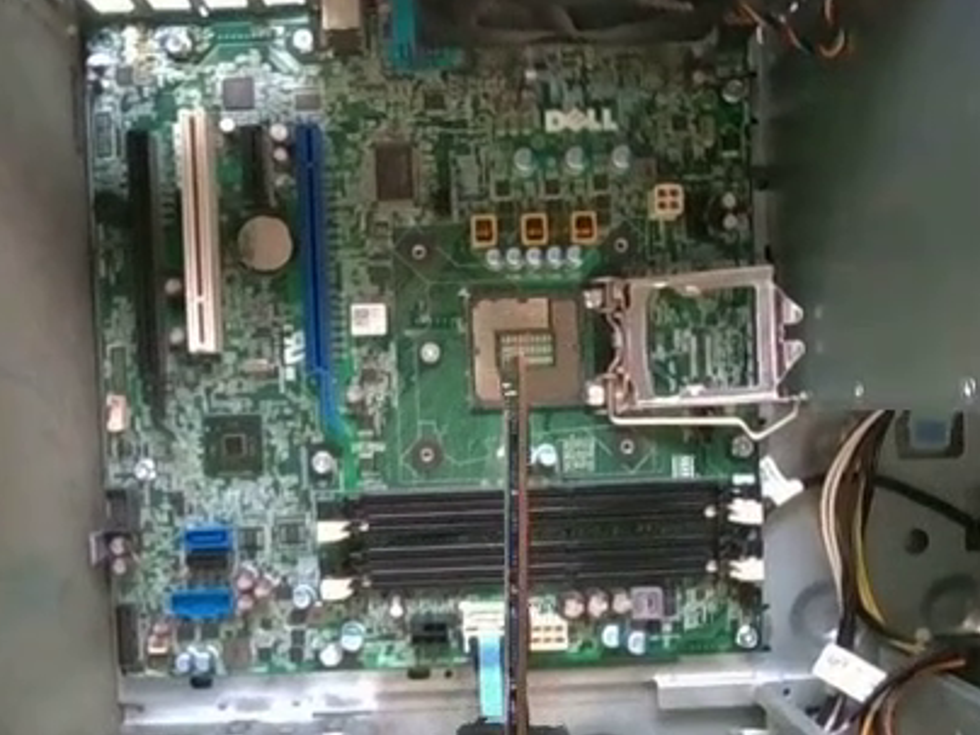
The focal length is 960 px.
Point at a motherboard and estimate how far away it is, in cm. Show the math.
Position in the image: (352, 219)
Edges: (411, 9), (434, 674)
Size in pixels = sqrt((434 - 411)^2 + (674 - 9)^2) = 665 px
Physical size: about 23.8 cm
Distance from the camera = focal length * physical size / size in pixels = 960 * 23.8 / 665 = 34.4 cm
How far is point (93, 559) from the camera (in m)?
0.343
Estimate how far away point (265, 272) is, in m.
0.355
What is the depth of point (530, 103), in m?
0.353
